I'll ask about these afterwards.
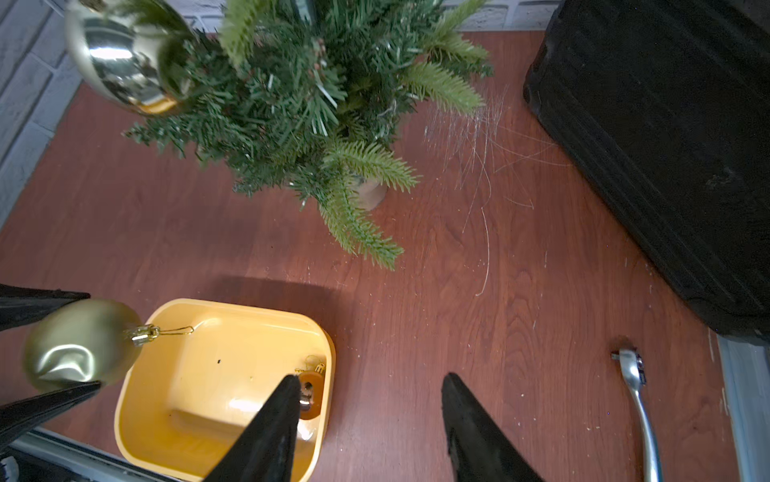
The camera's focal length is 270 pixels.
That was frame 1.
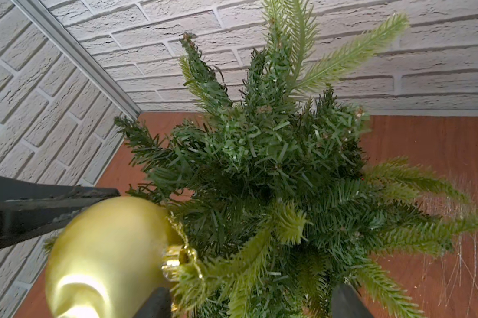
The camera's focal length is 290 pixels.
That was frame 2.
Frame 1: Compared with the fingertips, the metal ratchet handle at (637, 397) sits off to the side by 281 mm to the right.
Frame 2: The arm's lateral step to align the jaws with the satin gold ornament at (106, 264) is 58 mm to the left.
